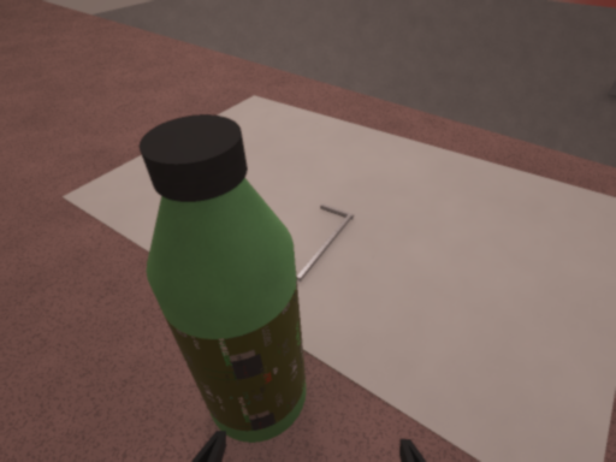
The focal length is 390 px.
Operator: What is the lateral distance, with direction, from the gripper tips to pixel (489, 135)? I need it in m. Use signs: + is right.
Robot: 0.185
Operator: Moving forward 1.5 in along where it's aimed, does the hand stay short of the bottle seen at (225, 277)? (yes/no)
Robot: No.
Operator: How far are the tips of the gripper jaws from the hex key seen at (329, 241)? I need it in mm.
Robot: 199
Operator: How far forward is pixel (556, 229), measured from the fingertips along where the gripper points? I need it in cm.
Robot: 21.2
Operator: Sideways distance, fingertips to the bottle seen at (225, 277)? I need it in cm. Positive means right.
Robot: -2.8
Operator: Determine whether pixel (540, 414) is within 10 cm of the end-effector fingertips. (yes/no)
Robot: No.
